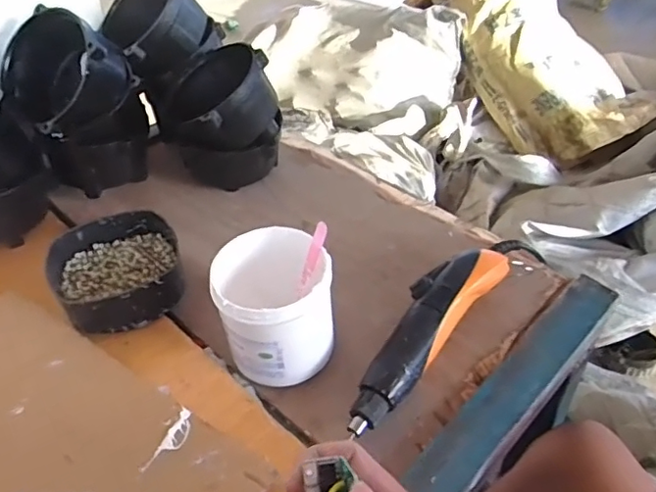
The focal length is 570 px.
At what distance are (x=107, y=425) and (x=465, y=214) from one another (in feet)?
4.288

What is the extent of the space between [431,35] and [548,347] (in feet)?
4.281

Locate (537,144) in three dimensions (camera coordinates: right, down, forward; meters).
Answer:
(0.607, -0.293, 1.637)

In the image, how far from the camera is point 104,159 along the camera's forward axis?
636 mm

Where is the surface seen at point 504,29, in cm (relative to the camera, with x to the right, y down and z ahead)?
(53.0, -64.9, 169.8)

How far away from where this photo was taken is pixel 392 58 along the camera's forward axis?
1658mm

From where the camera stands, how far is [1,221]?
0.610m

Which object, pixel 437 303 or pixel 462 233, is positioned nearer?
pixel 437 303

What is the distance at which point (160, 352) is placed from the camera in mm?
516

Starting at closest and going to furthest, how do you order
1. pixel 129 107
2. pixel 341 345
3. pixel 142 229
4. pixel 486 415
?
pixel 486 415 → pixel 341 345 → pixel 142 229 → pixel 129 107

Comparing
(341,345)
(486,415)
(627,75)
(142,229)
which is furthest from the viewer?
(627,75)

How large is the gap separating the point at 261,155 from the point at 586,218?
0.976 meters

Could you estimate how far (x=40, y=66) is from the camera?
2.107ft

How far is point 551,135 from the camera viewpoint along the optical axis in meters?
1.597

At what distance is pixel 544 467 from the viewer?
1.920 ft

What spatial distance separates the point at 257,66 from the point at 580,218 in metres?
1.005

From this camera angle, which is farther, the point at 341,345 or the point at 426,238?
the point at 426,238

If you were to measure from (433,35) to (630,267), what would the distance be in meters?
0.820

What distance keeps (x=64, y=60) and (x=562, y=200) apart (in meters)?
1.180

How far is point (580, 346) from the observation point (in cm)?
53.2

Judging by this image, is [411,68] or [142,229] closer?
[142,229]

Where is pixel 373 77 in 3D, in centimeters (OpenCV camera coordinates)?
(13.4, -50.1, 168.5)

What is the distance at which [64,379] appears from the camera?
1.572 ft
